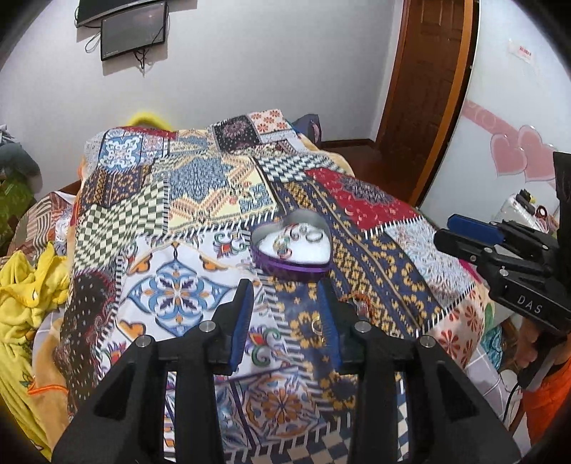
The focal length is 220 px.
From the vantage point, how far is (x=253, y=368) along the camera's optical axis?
0.516ft

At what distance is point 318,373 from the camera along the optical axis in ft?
0.558

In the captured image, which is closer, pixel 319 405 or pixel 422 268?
pixel 319 405

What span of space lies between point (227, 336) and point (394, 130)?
2222 mm

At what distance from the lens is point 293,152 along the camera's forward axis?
2.196ft

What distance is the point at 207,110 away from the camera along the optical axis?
4.006ft

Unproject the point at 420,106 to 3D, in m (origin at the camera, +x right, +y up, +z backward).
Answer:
(1.149, 1.051, -1.392)

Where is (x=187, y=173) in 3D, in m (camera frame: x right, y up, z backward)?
(-0.178, 0.102, -0.359)

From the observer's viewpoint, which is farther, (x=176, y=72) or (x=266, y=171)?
(x=176, y=72)

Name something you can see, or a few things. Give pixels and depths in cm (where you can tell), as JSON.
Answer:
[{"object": "wooden door", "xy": [428, 89], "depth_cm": 124.3}, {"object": "patchwork bedspread", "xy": [200, 199], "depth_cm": 32.8}, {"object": "purple heart-shaped tin", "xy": [307, 270], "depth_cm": 22.8}, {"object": "gold ring", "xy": [316, 326]}, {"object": "reddish bracelet", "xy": [359, 298]}]

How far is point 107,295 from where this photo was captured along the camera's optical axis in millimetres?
199

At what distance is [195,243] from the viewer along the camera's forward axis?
0.276 metres

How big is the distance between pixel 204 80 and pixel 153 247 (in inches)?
51.42

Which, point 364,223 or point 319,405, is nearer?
point 319,405

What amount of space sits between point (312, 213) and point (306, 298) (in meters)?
0.115

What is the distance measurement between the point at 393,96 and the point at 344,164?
1.680 m

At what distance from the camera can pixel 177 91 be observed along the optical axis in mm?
1033

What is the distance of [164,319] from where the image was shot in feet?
0.571
